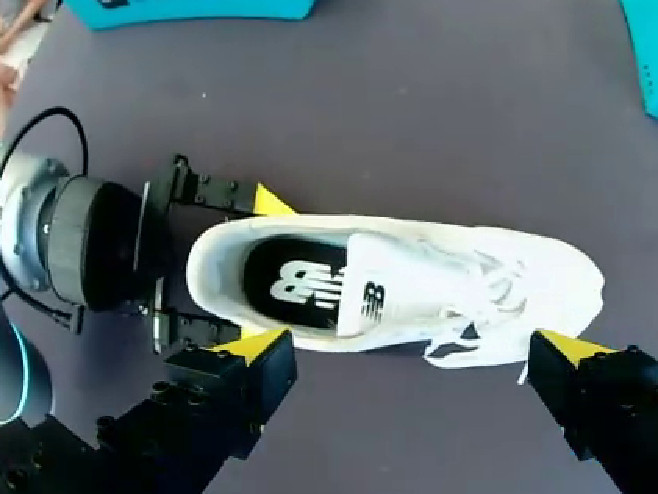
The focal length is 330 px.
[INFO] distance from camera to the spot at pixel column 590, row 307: 18.2 centimetres
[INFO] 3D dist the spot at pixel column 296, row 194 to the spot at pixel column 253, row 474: 27.4 centimetres
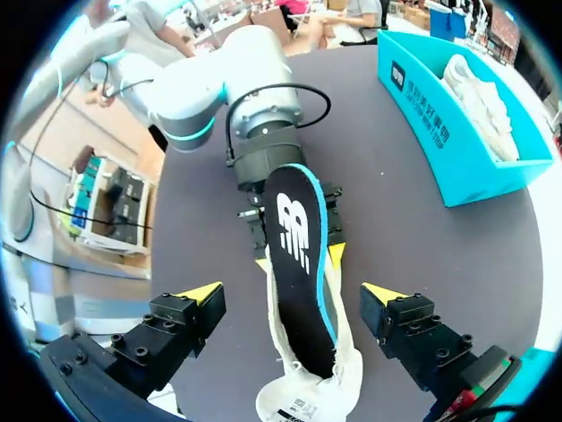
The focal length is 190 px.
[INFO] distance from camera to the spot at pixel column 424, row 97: 19.2 centimetres
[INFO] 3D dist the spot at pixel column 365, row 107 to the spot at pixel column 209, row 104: 30.3 centimetres
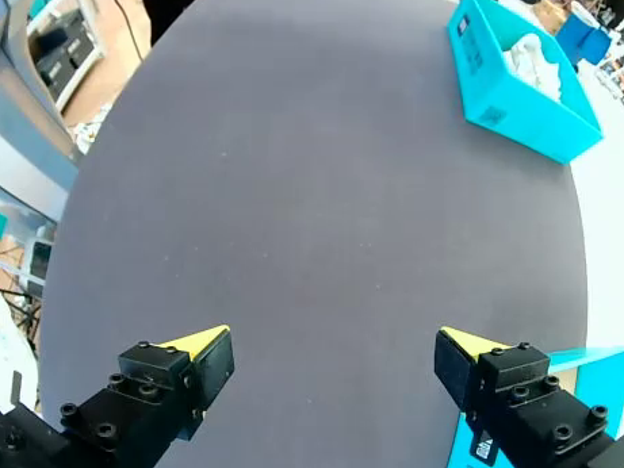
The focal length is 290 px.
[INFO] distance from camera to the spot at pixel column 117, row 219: 33.7 centimetres
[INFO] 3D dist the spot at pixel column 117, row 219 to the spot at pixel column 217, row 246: 16.4 centimetres
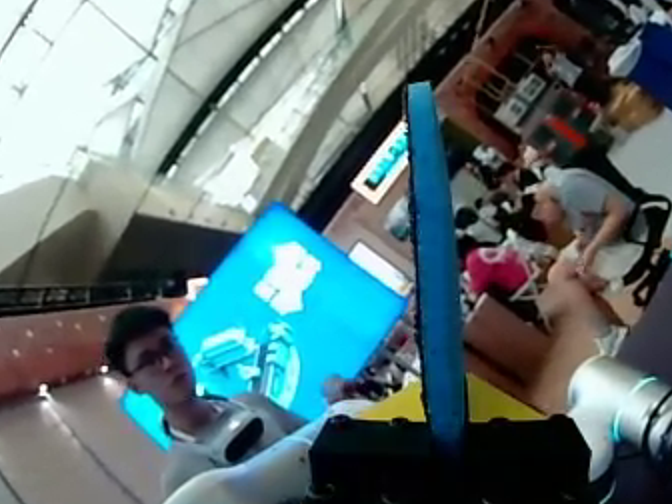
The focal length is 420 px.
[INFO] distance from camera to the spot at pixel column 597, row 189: 160.5 centimetres
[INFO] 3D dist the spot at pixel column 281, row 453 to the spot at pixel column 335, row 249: 111.1 centimetres
